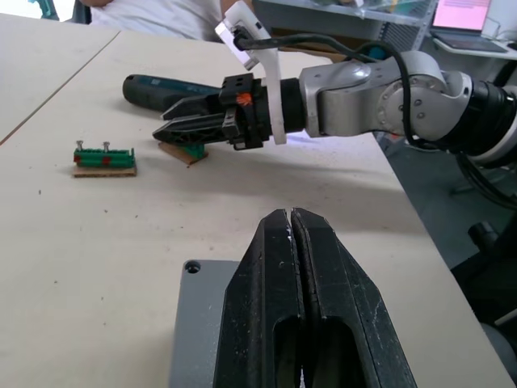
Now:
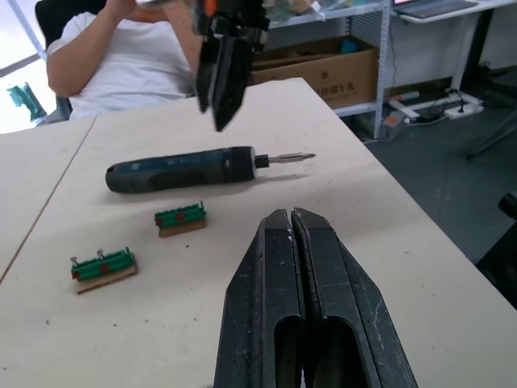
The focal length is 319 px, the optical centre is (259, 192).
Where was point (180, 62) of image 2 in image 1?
[214, 10]
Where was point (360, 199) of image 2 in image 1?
[357, 174]
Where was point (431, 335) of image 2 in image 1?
[389, 293]
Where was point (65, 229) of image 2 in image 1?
[71, 120]
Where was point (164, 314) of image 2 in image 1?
[154, 215]
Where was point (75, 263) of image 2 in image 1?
[79, 147]
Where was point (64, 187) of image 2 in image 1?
[76, 84]
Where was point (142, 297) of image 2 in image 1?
[136, 196]
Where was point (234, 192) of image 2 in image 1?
hidden
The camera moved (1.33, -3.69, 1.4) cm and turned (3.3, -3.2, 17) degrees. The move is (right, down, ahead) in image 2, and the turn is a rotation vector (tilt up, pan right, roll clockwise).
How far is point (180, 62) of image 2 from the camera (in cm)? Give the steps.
Same point in image 1: (214, 10)
Lens distortion: small
Corrected for the turn = (214, 10) rotated by (-3.3, 3.2, -17) degrees = (186, 53)
Parallax in y = 53 - 62 = -9 px, too small to triangulate
Depth ~ 90.1 cm
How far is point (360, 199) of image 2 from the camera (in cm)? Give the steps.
Same point in image 1: (357, 174)
Lens distortion: small
Corrected for the turn = (357, 174) rotated by (-3.3, 3.2, -17) degrees = (369, 161)
Parallax in y = 161 - 199 = -38 px
Pixels from centre = 161 - 192 = -31 px
Depth = (focal length * move down - pixels from centre * move ahead) / parallax = (319 * (-3.69) - (-31) * 1.4) / (-38) = (-1177.11 - (-43.4)) / (-38) = -1133.71 / (-38) = 29.8 cm
